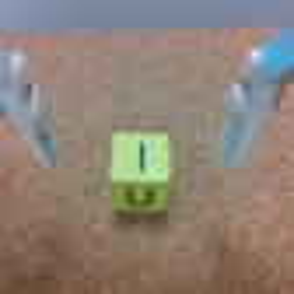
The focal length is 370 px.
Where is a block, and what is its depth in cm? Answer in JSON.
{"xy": [141, 176], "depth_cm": 20.6}
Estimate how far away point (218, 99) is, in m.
0.291
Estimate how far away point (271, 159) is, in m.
0.258
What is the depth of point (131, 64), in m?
0.312
